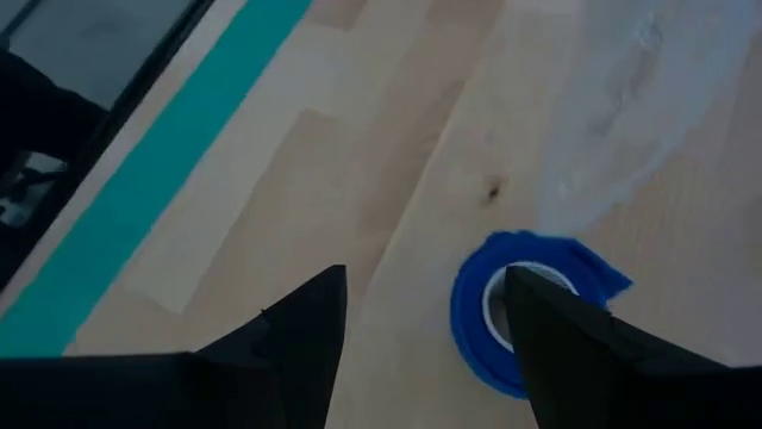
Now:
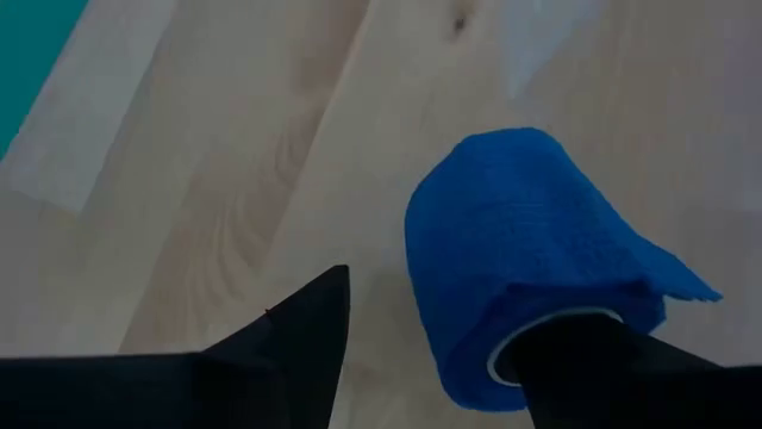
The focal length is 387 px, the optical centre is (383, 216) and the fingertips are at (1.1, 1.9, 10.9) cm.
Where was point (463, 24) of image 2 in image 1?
[496, 193]
